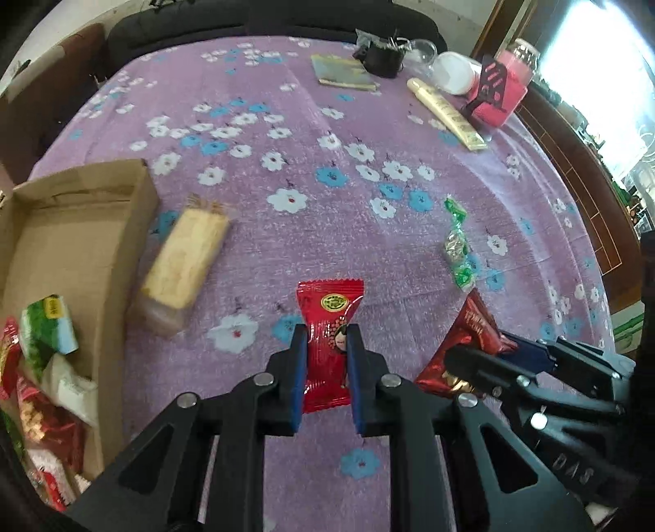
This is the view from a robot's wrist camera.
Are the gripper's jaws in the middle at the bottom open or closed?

They are open, with a gap between them.

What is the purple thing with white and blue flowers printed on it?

a tablecloth

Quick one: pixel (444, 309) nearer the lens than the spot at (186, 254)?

no

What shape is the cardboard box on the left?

It is rectangular, with an open top.

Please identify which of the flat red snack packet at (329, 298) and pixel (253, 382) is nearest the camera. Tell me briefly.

It's pixel (253, 382).

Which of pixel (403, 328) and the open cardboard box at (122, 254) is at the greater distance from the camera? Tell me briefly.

It's pixel (403, 328).

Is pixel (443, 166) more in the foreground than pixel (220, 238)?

no

